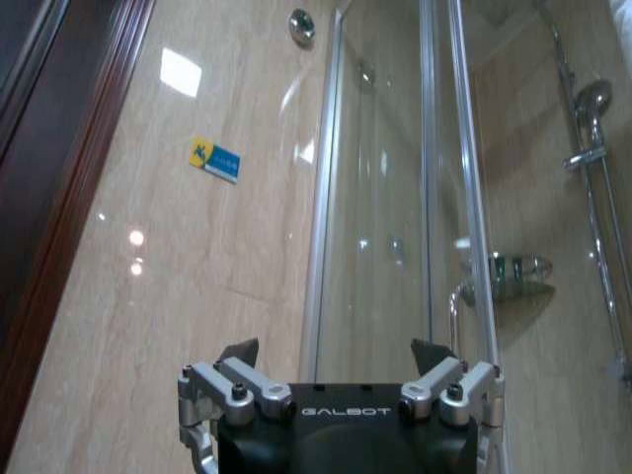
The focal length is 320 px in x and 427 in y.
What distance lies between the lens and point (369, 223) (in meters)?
0.732

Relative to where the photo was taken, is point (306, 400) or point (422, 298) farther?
point (422, 298)

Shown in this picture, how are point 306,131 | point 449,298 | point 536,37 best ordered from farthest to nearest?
point 536,37 → point 306,131 → point 449,298

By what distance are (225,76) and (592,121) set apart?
123.5 centimetres

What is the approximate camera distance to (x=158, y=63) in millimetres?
791

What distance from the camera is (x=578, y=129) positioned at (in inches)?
45.33

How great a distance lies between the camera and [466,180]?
1.754ft

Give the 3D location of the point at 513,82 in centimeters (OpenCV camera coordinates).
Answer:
(87.0, -53.2, 143.5)

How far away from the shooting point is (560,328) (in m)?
1.075

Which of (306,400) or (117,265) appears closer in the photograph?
(306,400)

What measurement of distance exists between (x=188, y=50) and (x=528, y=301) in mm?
1291

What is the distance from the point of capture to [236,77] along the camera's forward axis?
0.895 meters

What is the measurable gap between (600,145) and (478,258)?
3.108ft

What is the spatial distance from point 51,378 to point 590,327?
1.396m

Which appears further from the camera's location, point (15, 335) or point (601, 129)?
point (601, 129)

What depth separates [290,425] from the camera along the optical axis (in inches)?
4.80

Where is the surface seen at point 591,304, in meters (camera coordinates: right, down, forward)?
(0.866, 0.154, 1.016)

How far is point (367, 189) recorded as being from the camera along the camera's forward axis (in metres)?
0.775

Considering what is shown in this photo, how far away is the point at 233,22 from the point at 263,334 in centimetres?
67.6

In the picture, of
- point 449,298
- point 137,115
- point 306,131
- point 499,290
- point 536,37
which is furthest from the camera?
point 536,37

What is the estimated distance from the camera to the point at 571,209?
3.675 ft

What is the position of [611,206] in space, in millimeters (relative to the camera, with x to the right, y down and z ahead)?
(933, -80, 1018)

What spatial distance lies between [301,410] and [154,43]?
0.890m
